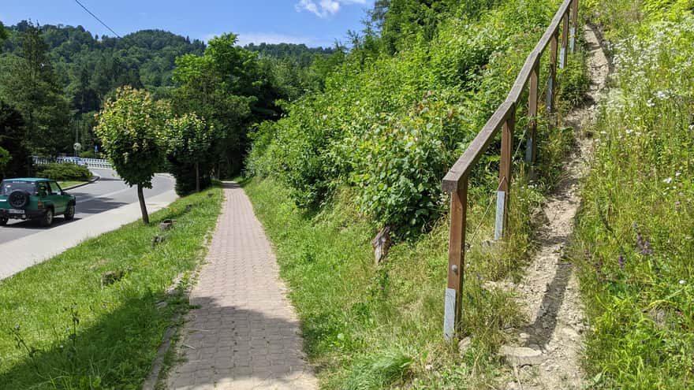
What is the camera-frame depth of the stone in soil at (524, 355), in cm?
309.8
